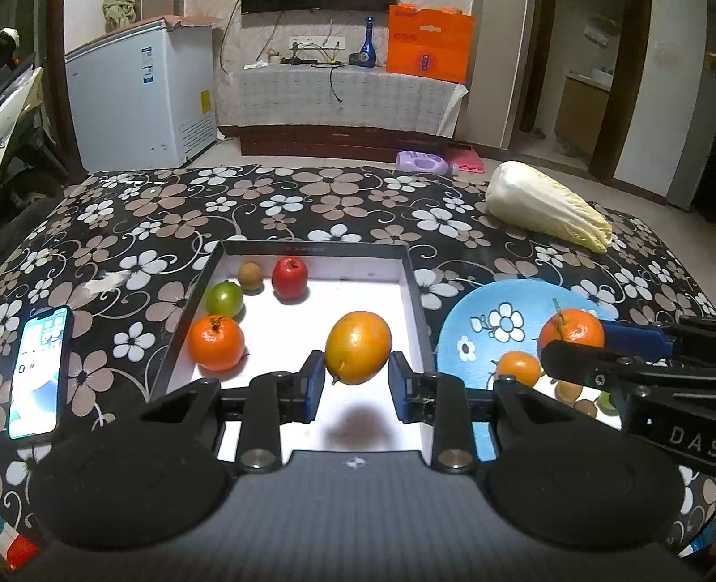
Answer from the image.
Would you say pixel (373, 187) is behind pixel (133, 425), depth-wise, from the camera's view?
yes

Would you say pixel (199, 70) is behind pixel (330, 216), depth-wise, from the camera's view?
yes

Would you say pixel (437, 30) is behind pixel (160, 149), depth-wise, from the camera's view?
no

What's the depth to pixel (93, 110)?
128 cm

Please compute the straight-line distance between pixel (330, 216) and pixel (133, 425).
37 cm

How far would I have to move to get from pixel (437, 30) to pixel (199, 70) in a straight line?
134 cm

